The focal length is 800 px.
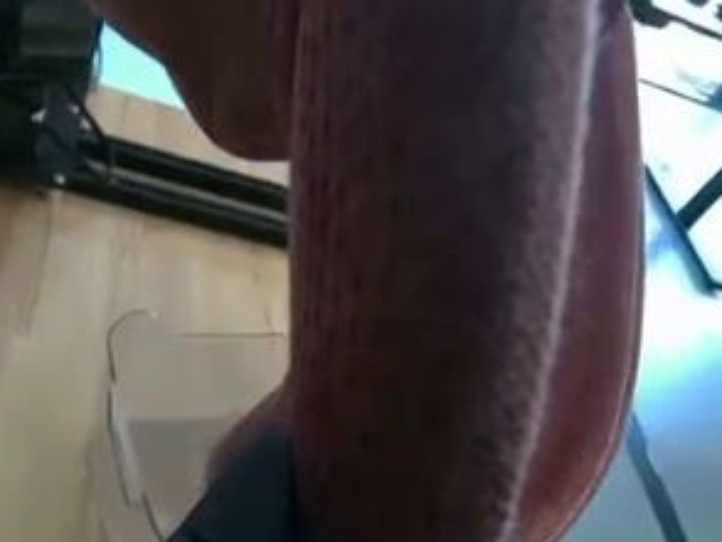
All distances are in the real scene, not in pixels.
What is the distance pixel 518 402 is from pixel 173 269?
648 millimetres

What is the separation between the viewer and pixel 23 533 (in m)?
0.46

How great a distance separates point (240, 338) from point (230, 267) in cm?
9.4

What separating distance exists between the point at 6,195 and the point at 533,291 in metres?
0.68

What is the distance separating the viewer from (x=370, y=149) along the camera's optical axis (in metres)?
0.07

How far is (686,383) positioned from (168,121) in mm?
2327

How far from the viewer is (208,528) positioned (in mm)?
72

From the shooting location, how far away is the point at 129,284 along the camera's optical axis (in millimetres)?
659

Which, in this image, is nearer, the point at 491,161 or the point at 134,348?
the point at 491,161

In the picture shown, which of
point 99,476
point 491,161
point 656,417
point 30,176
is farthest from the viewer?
point 656,417

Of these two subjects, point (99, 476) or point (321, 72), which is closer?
point (321, 72)

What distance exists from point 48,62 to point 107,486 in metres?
0.34

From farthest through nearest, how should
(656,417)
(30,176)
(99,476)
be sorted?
(656,417), (30,176), (99,476)

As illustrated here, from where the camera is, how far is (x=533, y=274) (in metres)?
0.07

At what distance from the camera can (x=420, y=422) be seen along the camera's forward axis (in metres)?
0.07

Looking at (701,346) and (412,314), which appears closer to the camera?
(412,314)

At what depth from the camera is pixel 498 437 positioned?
7.4 cm

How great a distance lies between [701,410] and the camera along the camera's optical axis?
8.721ft

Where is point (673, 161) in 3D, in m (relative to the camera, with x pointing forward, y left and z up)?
(3.988, -1.418, 0.496)

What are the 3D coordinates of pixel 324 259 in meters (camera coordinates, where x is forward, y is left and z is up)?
(0.080, 0.004, 0.001)

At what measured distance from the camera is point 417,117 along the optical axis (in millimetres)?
73

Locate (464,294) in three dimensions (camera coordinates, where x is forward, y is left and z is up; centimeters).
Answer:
(7.3, -0.9, -0.2)

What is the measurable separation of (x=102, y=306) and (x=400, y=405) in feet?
1.94
